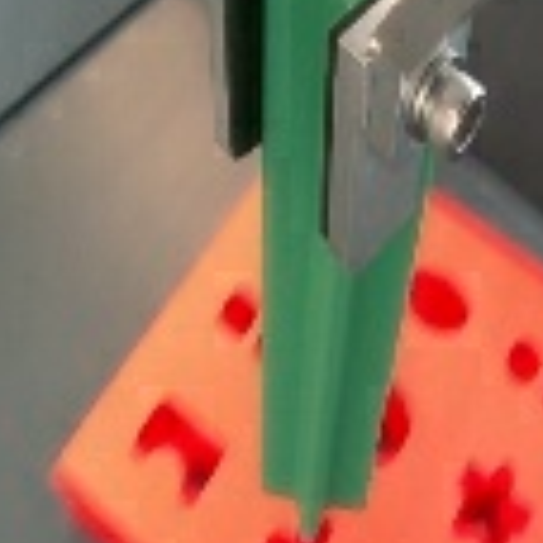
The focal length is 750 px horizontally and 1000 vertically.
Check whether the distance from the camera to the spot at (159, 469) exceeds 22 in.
no
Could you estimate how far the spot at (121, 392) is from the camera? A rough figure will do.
15 in
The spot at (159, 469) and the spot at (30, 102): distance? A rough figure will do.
11 in
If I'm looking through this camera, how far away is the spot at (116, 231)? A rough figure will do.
20 in
